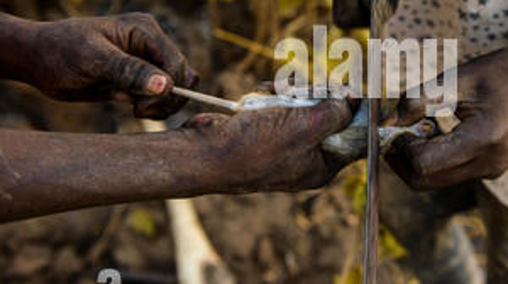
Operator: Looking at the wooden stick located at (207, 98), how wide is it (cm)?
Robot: 0.8 centimetres.
